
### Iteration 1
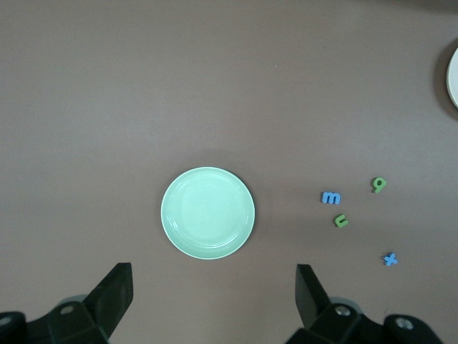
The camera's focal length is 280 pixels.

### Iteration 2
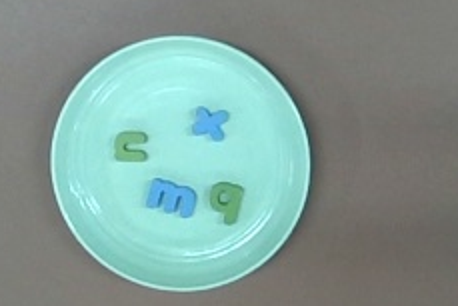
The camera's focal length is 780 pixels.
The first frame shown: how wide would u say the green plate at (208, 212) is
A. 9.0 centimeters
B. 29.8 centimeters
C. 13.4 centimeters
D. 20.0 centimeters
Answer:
D
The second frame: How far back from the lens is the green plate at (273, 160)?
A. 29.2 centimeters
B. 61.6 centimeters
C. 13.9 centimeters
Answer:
B
